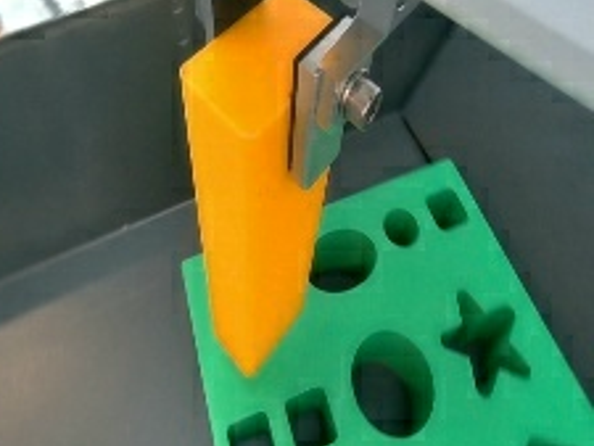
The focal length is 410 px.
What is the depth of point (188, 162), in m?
0.38
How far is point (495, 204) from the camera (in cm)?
35.6
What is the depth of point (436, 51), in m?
0.40
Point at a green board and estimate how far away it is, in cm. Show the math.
Location: (415, 389)
Endpoints: (210, 409), (556, 346)
Span in pixels = √((556 − 210)² + (409 − 346)²) = 352 px
True span ≈ 23.3 cm
Depth = focal length × true span / span in pixels = 410 × 23.3 / 352 = 27.1 cm
